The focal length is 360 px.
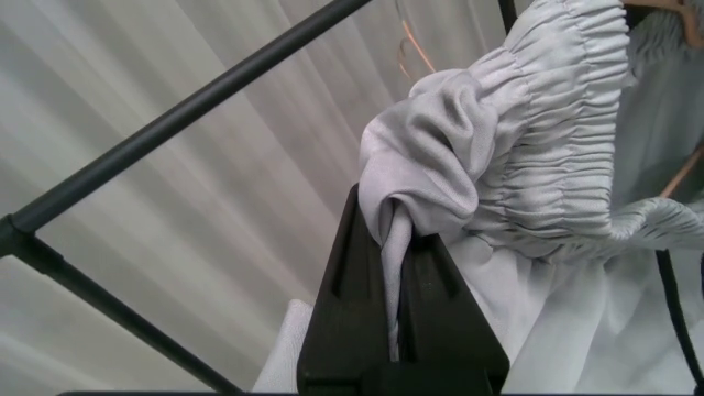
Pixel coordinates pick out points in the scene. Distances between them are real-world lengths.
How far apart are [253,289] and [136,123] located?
0.61m

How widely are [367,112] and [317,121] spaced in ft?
0.57

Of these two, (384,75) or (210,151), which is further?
(384,75)

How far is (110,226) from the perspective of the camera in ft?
3.01

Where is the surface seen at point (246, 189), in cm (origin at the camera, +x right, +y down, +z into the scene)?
(-30.4, -2.5, 105.9)

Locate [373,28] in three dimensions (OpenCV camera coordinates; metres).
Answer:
(0.074, -0.517, 1.079)

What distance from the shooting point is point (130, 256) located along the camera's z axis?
37.95 inches

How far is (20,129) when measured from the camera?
75.7cm

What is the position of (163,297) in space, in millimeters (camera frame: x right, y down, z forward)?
(-546, 292, 1040)

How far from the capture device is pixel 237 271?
3.706ft

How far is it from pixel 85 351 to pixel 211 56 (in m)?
0.88

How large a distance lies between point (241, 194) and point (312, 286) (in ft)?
1.44

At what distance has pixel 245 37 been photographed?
0.91 metres

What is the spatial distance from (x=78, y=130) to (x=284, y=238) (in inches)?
24.34

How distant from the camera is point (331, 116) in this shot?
1103mm

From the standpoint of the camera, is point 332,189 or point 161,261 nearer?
point 161,261

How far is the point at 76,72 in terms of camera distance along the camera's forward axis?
77.1cm

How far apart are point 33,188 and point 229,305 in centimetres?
60.6

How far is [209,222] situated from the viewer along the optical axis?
1039 millimetres

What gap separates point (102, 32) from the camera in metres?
0.77
